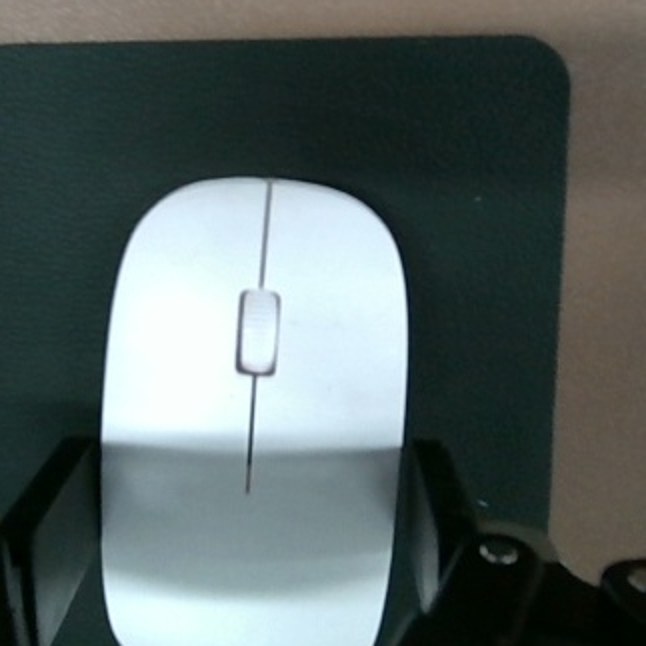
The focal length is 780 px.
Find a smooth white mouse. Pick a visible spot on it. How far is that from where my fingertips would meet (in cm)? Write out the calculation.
Where the fingertips would meet: pixel (251, 501), depth: about 16.4 cm
Smooth white mouse: pixel (261, 319), depth: about 14.9 cm
Forward = object depth - fingertip depth = 14.9 - 16.4 = -1.5 cm
Right of the fingertips: about 0.3 cm
Down from the fingertips: about -4.1 cm
Straight-line distance = sqrt(forward^2 + right^2 + down^2) = sqrt((-1.5)^2 + 0.3^2 + (-4.1)^2) = 4.4 cm
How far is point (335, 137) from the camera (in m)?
0.156
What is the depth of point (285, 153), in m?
0.156
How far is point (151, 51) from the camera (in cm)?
15.3
